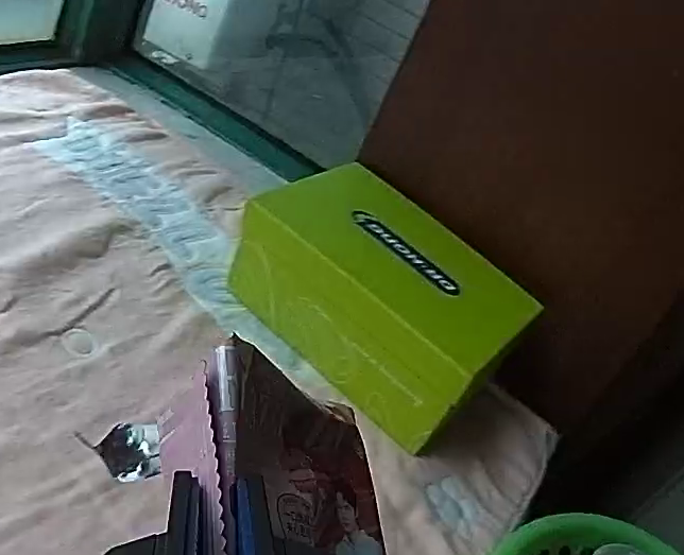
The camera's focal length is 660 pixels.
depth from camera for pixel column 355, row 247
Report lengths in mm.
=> roughly 476 millimeters
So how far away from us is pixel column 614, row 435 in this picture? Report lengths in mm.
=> roughly 892 millimeters
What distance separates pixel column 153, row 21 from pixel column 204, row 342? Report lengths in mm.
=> roughly 598 millimeters
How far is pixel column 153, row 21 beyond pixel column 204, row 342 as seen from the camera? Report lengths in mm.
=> roughly 398 millimeters
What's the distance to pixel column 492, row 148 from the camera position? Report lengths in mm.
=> roughly 529 millimeters
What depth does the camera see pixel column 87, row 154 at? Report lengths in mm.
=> roughly 616 millimeters
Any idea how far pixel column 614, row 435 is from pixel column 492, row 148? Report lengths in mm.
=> roughly 566 millimeters
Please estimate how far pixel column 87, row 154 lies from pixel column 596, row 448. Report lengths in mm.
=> roughly 795 millimeters
